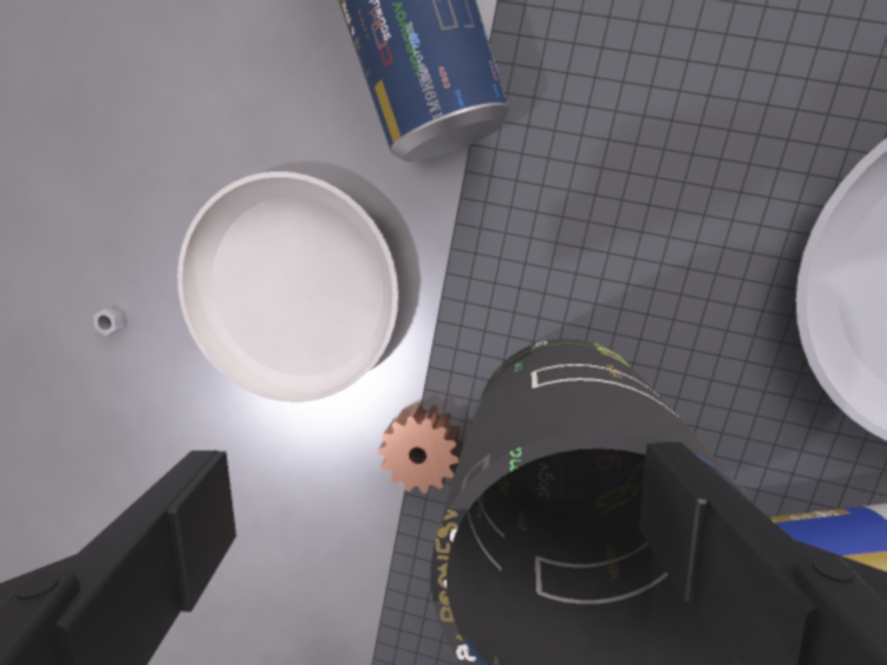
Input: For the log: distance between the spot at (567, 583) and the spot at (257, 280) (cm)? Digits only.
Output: 21
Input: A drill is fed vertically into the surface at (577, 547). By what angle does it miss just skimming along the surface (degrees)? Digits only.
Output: 2
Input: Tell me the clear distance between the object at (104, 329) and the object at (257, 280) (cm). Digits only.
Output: 5
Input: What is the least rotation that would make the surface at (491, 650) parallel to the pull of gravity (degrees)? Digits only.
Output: 0
